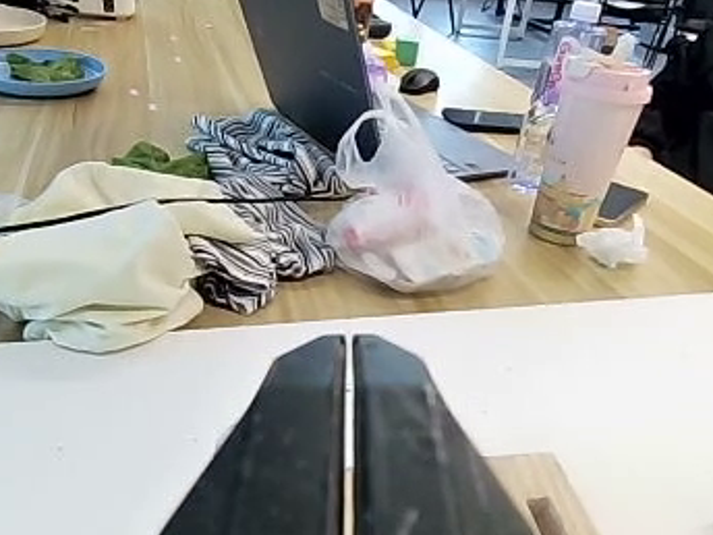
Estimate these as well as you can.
what depth is the spot at (626, 210) at
Use m. Roughly is fine. 0.73
what depth is the spot at (3, 239) at
Use m. Roughly is fine. 0.43
what depth is the spot at (351, 171) at
Use m. Roughly is fine. 0.59
what depth is the spot at (523, 475) at
Use m. Roughly is fine. 0.38
